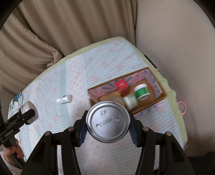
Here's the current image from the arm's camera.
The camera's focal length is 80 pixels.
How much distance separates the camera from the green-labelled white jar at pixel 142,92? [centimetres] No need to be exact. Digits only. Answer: 34
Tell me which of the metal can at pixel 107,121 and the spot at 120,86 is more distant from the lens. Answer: spot at 120,86
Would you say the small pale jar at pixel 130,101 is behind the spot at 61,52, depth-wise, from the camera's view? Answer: no
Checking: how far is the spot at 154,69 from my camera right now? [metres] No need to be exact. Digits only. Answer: 0.47
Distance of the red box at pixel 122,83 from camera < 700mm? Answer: yes
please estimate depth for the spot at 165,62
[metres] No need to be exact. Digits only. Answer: 0.47
